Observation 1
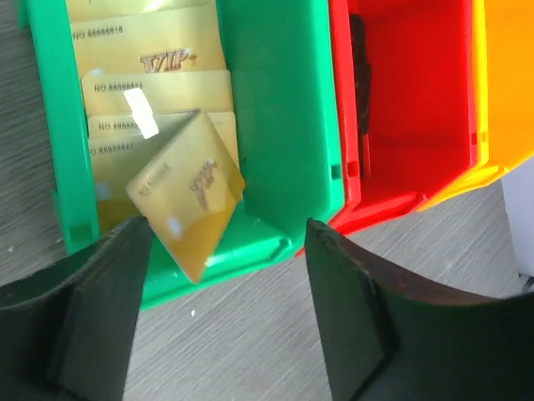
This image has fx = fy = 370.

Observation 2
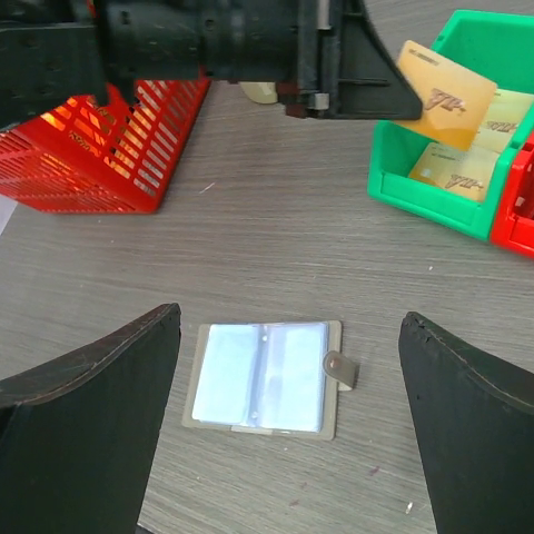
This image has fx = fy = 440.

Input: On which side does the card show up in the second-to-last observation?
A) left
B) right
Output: A)
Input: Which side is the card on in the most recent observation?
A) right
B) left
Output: A)
